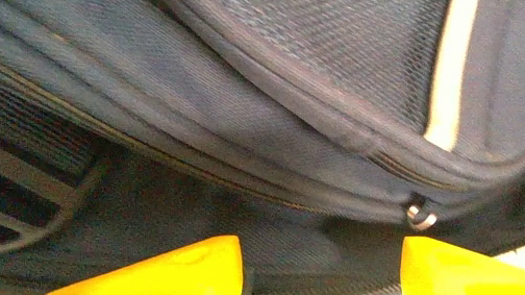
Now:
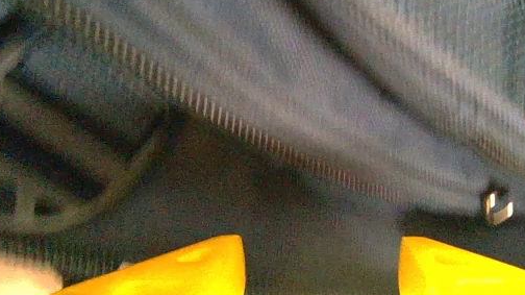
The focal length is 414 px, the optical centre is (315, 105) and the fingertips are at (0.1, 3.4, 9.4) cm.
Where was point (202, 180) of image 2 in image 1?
[140, 209]
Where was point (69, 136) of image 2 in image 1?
[18, 171]
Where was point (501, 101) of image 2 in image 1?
[394, 125]
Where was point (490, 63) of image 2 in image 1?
[391, 92]
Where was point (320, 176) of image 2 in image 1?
[254, 197]
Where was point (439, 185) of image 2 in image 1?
[360, 199]
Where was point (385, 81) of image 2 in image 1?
[297, 113]
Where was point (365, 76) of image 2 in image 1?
[281, 109]
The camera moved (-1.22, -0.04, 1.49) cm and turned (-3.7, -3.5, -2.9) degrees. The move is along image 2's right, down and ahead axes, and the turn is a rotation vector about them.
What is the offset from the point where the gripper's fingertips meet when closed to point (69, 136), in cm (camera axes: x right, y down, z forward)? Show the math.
Match in image 1: (18, 171)
Lens distortion: small, but there's too little parallax to triangulate reliably
Depth by eye ≈ 7.6 cm
Right of the camera = (x - centre x) × depth / focal length = (69 - 315) × 7.6 / 414 = -4.5 cm
Down from the camera = (y - centre y) × depth / focal length = (136 - 105) × 7.6 / 414 = 0.6 cm
Offset = (right, down, depth) - fingertips = (-4.5, 0.6, 7.6) - (0.1, 3.4, 9.4) = (-4.6, -2.8, -1.8) cm
Is that point where the fingertips would close? no
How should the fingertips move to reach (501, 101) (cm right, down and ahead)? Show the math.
Match in image 1: (394, 125)
Lens distortion: small
Without the rotation = (394, 125) rotated by (3.7, 3.5, 2.9) degrees = (420, 103)
Parallax in x = 420 - 501 = -81 px
Pixels from centre = 420 - 315 = 105 px
Depth = (focal length × move right - pixels from centre × move ahead) / parallax = (414 × (-1.22) - 105 × 1.49) / (-81) = (-505.08 - 156.45) / (-81) = -661.53 / (-81) = 8.2 cm
Right of the camera = (x - centre x) × depth / focal length = (501 - 315) × 8.2 / 414 = 3.7 cm
Down from the camera = (y - centre y) × depth / focal length = (101 - 105) × 8.2 / 414 = -0.1 cm
Offset = (right, down, depth) - fingertips = (3.7, -0.1, 8.2) - (0.1, 3.4, 9.4) = (3.6, -3.5, -1.2) cm
Is that point where the fingertips would close? no
